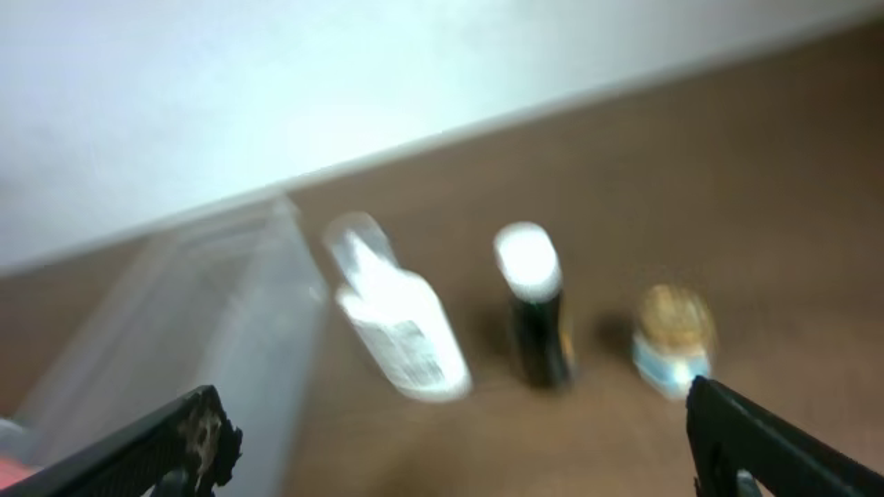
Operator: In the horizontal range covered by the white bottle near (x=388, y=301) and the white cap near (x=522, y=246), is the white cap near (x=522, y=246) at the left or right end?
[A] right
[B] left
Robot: [A] right
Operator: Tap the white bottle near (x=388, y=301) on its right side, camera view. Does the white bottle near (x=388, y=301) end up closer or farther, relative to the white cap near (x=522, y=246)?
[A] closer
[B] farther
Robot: [B] farther
